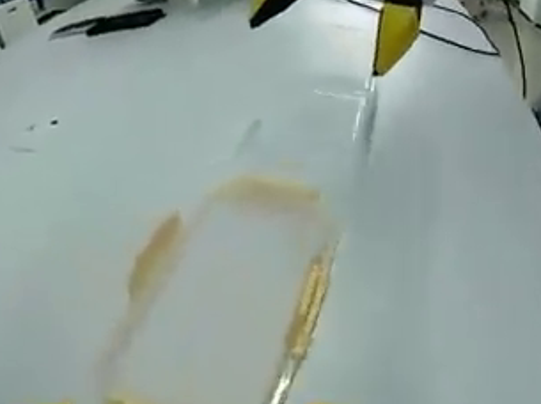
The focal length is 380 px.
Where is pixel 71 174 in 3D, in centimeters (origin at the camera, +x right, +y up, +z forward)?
(-18.9, 3.0, 32.5)

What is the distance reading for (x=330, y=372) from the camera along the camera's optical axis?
7.44 inches

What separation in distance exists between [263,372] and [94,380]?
3.90 inches

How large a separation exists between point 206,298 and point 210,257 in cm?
3.2

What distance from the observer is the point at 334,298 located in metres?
0.22

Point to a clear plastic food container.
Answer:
[220,314]

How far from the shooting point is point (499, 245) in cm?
24.8

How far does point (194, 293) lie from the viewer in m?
0.23

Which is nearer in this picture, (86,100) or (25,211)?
(25,211)

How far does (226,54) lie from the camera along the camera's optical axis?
503 millimetres

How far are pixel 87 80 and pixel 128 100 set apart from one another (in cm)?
13.2

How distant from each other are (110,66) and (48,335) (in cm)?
45.3

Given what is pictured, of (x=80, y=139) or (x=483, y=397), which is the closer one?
(x=483, y=397)

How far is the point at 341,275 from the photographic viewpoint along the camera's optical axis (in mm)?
235

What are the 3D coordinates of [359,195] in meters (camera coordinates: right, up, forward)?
(0.069, 0.006, 0.286)

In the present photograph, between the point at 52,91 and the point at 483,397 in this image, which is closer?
the point at 483,397

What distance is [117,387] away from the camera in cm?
18.1

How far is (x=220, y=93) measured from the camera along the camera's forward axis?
41.6 centimetres
